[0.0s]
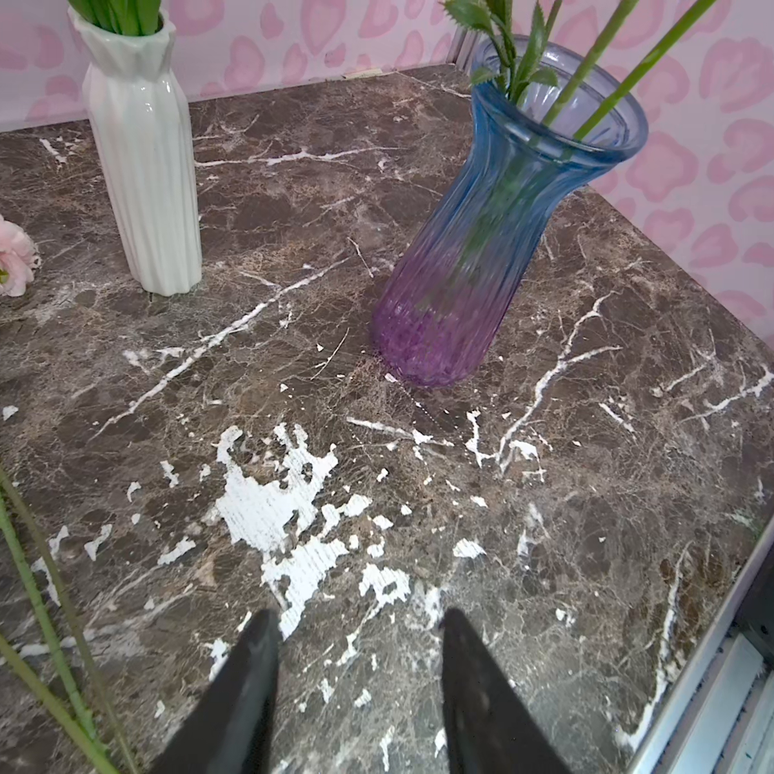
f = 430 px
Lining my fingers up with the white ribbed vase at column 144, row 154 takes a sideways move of 13 cm to the left.
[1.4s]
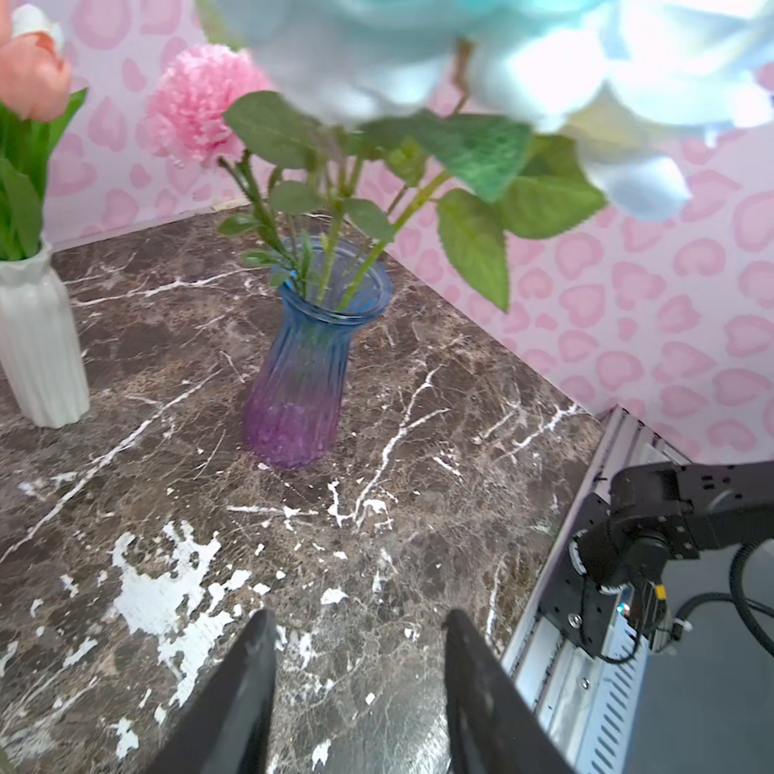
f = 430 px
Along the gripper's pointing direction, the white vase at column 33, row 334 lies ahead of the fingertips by 27 cm.
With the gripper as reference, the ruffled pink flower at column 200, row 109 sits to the left.
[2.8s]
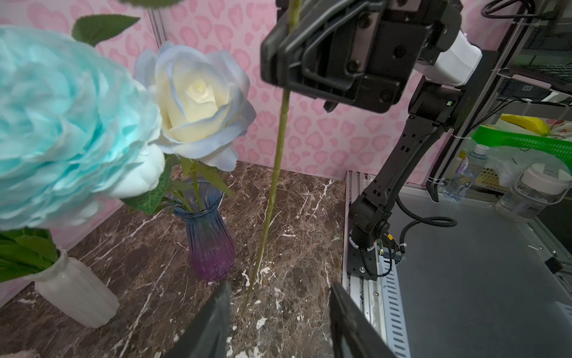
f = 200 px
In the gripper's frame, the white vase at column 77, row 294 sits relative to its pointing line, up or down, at 23 cm down.
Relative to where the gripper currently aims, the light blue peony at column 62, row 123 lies 8 cm to the left and 7 cm up.
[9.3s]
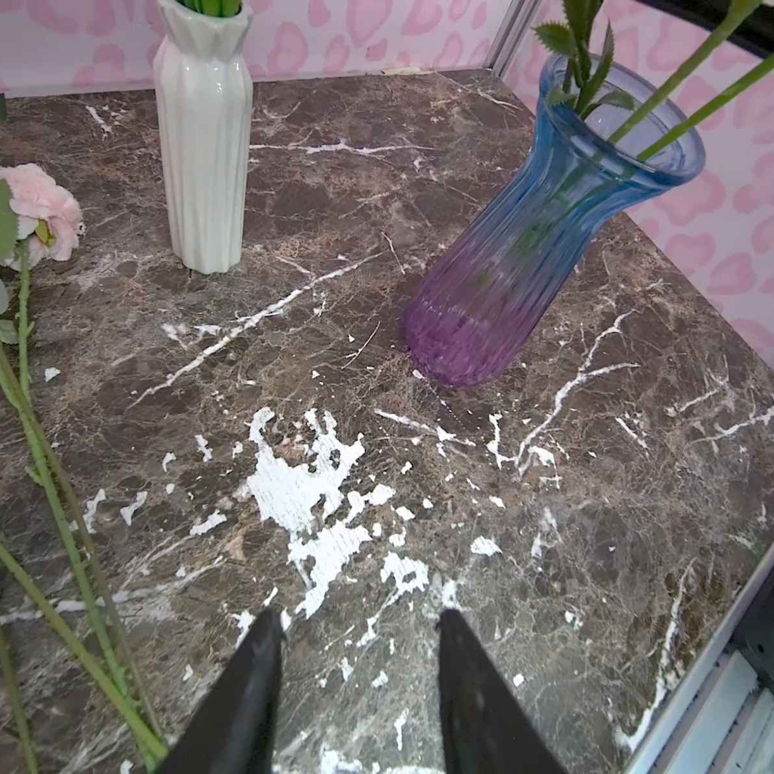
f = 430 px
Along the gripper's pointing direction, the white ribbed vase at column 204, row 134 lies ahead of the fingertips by 25 cm.
